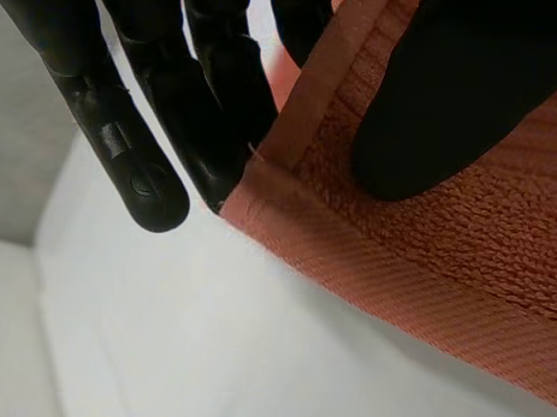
Depth of the point at [427, 400] from the viewer (centimeters)? -> 15.1
Work out how far the point at [169, 392] is from the camera's viewpoint. Give it in centimeters. -> 27.4
what is distance of the point at [256, 251] to the camera
Give it in centimeters. -> 25.5
